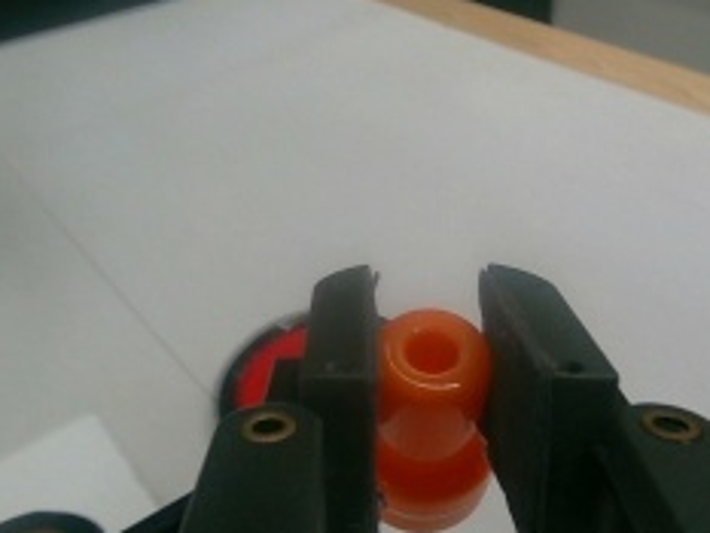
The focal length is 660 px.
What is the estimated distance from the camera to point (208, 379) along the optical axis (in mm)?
223

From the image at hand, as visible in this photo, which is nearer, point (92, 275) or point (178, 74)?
point (92, 275)

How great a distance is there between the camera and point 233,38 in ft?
1.51

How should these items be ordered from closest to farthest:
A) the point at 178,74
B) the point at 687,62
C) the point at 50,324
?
the point at 50,324 → the point at 178,74 → the point at 687,62

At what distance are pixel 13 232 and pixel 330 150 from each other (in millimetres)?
151

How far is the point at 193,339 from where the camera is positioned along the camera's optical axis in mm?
238

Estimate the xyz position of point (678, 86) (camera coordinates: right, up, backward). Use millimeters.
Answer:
(209, 116, -425)

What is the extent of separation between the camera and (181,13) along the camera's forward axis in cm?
49.8

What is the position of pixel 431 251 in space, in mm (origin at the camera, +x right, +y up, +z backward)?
(31, 6, -271)

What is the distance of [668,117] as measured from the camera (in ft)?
1.16

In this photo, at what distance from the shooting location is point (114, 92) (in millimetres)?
401

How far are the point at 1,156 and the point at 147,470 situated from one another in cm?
22.5

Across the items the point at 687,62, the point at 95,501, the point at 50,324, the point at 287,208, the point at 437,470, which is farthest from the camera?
the point at 687,62

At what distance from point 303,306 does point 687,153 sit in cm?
21.0

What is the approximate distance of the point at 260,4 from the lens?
1.675ft

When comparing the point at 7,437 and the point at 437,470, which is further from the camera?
the point at 7,437

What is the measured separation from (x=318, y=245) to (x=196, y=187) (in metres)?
0.08

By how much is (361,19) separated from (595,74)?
16.8 centimetres

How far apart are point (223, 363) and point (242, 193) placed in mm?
107

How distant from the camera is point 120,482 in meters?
0.19

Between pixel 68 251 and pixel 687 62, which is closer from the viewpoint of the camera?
pixel 68 251

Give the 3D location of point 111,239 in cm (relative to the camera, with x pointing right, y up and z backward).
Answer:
(-10.4, 1.2, -28.7)

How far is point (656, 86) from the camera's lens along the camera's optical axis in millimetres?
423
